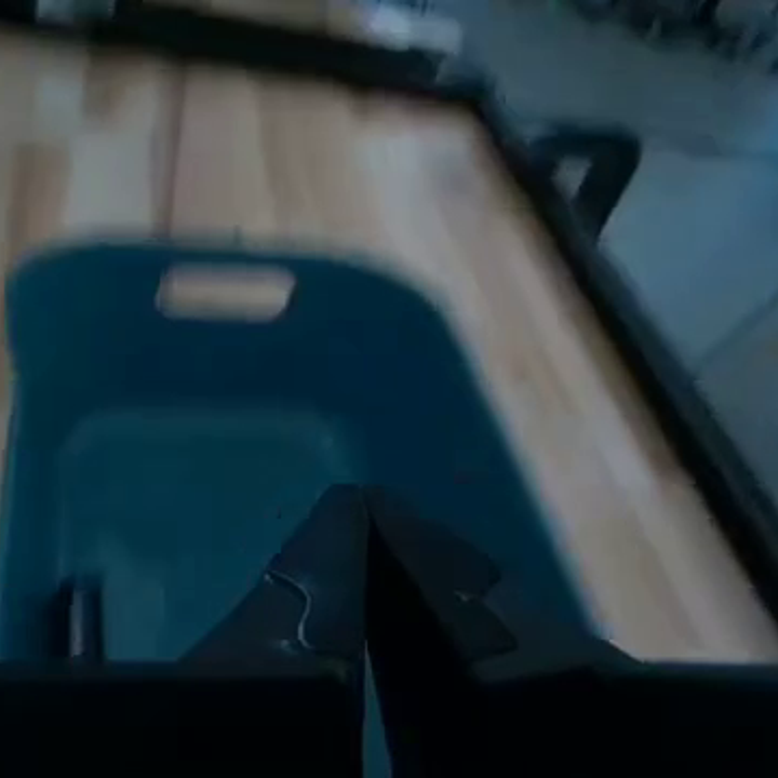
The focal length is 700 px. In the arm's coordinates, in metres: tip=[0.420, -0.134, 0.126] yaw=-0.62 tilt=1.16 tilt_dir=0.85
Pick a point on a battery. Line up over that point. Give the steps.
Battery: pixel (76, 616)
Spot straight below the gripper: (224, 776)
Error right in the image ≈ -0.050 m
Error up in the image ≈ 0.039 m
Image right, in the arm's axes = (cos(yaw), sin(yaw)) = (cos(-0.62), sin(-0.62)) = (0.814, -0.581)
Image up, in the arm's axes = (-sin(yaw), cos(yaw)) = (0.581, 0.814)
Move = error right * image right + error up * image up = -0.050 * (0.814, -0.581) + 0.039 * (0.581, 0.814) = (-0.018, 0.061) m
Target = tip + move = (0.420, -0.134) + (-0.018, 0.061) = (0.402, -0.073) m
Length of the move = sqrt((-0.018)^2 + 0.061^2) = 0.064 m
Lined up before moving (within 0.02 m)? 0.064 >= 0.02, so no
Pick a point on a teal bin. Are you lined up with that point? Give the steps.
Teal bin: pixel (219, 435)
Spot straight below the gripper: (224, 776)
Error right in the image ≈ -0.011 m
Error up in the image ≈ 0.122 m
Image right, in the arm's axes = (cos(yaw), sin(yaw)) = (cos(-0.62), sin(-0.62)) = (0.814, -0.581)
Image up, in the arm's axes = (-sin(yaw), cos(yaw)) = (0.581, 0.814)
Move = error right * image right + error up * image up = -0.011 * (0.814, -0.581) + 0.122 * (0.581, 0.814) = (0.062, 0.106) m
Target = tip + move = (0.420, -0.134) + (0.062, 0.106) = (0.482, -0.028) m
Length of the move = sqrt(0.062^2 + 0.106^2) = 0.123 m
Lined up (within 0.02 m)? 0.123 >= 0.02, so no
